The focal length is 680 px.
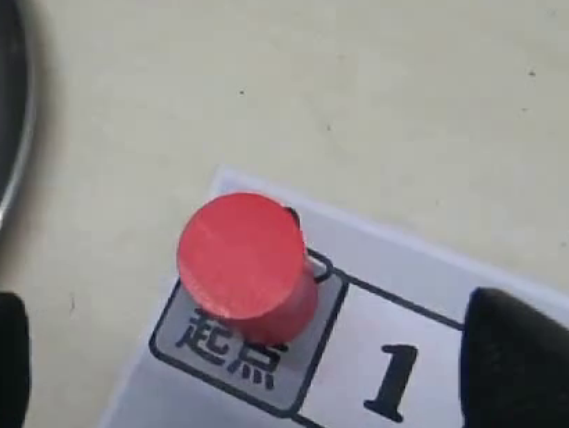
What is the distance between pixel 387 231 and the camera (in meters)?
0.231

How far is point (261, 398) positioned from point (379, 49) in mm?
129

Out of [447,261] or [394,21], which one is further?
[394,21]

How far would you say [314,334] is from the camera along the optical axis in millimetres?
223

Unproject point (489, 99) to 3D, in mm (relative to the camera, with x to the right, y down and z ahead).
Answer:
(70, -40, 242)

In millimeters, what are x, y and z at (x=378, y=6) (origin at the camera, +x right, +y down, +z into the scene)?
(35, -78, 258)

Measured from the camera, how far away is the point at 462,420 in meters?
0.212

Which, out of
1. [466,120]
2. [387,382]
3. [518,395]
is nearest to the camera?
[518,395]

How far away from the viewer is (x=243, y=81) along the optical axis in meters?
0.254

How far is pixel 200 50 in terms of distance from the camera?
26.0 centimetres

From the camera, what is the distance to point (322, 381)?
21.9 cm

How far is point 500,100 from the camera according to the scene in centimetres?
24.1

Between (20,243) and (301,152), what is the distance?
0.107 m

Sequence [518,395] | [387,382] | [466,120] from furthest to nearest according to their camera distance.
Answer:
[466,120] > [387,382] > [518,395]

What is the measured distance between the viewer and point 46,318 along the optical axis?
233 millimetres

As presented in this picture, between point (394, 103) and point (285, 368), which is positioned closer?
point (285, 368)

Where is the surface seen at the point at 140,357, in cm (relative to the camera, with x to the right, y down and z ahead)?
(-4.7, 4.7, 22.6)

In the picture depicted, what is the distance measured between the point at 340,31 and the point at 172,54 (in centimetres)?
6.5

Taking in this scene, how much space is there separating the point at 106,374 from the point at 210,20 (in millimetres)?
138

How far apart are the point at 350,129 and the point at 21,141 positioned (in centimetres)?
11.9

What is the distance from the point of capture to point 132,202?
0.243 metres

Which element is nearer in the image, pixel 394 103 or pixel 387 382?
pixel 387 382

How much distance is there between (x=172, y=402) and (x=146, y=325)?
2.6cm
